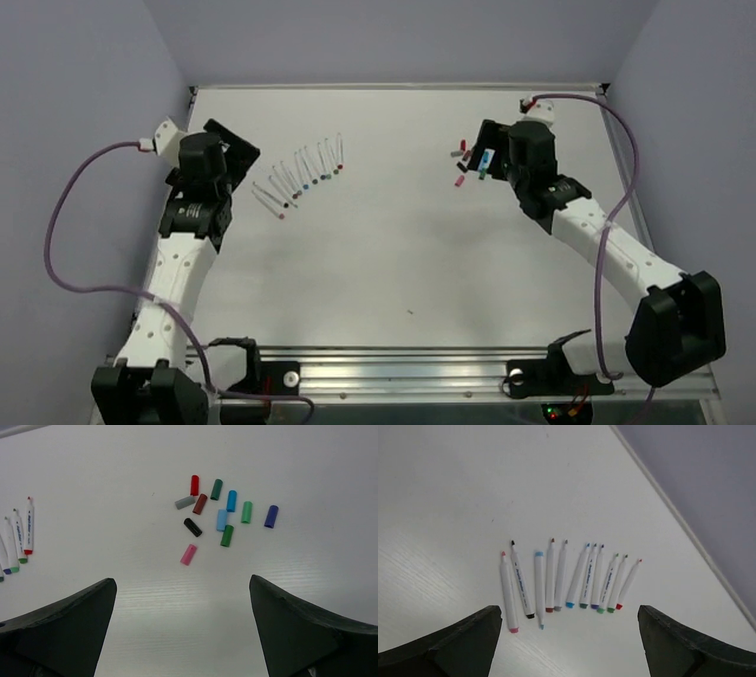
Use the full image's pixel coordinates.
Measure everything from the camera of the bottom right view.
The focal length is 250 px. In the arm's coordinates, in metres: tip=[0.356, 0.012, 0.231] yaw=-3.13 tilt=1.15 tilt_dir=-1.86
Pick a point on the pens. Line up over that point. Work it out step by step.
Pens: pixel (561, 579)
Going straight down, the gripper lands at: (484, 619)
Error right in the image: about 0.108 m
Error up in the image: about 0.060 m
Image right, in the arm's axes = (cos(yaw), sin(yaw)) = (cos(-3.13), sin(-3.13)) = (-1.000, -0.012)
Image up, in the arm's axes = (-sin(yaw), cos(yaw)) = (0.012, -1.000)
Move = error right * image right + error up * image up = 0.108 * (-1.000, -0.012) + 0.060 * (0.012, -1.000) = (-0.107, -0.061) m
Goal = tip + move = (0.356, 0.012) + (-0.107, -0.061) = (0.249, -0.049) m
Distance to move = sqrt((-0.107)^2 + (-0.061)^2) = 0.123 m
Lined up before the move (within 0.02 m)? 0.123 >= 0.02, so no
